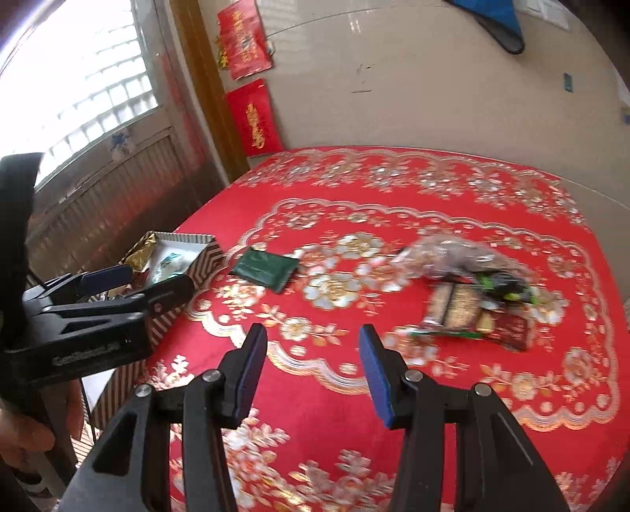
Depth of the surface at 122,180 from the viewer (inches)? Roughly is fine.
Depth: 19 inches.
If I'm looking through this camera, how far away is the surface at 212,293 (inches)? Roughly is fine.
The camera is 12 inches from the surface at 212,293.
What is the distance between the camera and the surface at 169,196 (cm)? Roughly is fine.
The depth is 63 centimeters.
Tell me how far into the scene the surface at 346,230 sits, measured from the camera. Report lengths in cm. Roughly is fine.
The depth is 33 centimeters.
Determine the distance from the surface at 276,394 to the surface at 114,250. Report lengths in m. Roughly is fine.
That's roughly 0.62 meters.
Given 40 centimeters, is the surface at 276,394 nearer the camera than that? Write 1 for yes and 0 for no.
1
